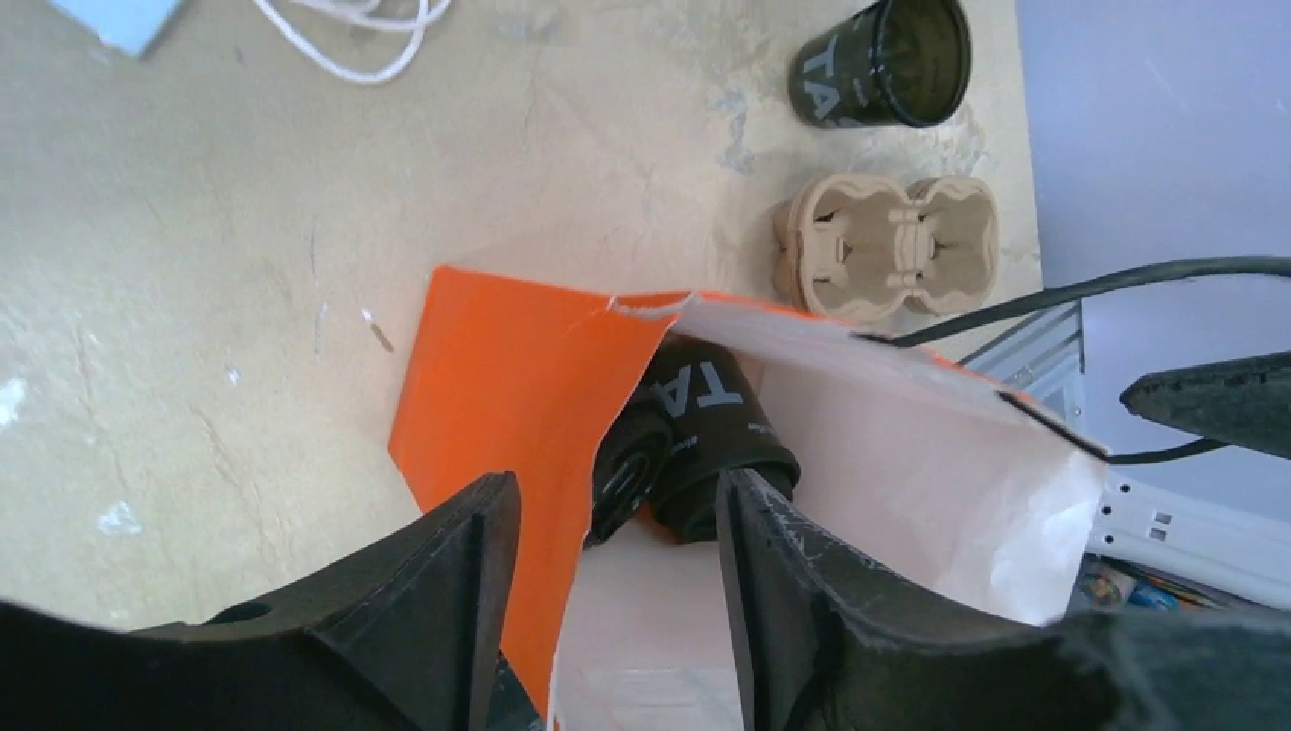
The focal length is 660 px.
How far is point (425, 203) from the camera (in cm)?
36.5
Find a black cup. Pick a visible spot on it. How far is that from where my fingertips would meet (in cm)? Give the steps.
Where the fingertips would meet: at (620, 482), depth ~ 14.8 cm
Black cup: at (880, 72), depth ~ 39.1 cm
Forward = object depth - fingertip depth = 39.1 - 14.8 = 24.3 cm
Right of the fingertips ~ 14.3 cm
Down from the fingertips ~ -20.5 cm
Distance = sqrt(forward**2 + right**2 + down**2) = sqrt(24.3**2 + 14.3**2 + (-20.5)**2) = 34.9 cm
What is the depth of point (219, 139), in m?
0.313
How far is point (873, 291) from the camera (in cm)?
49.1
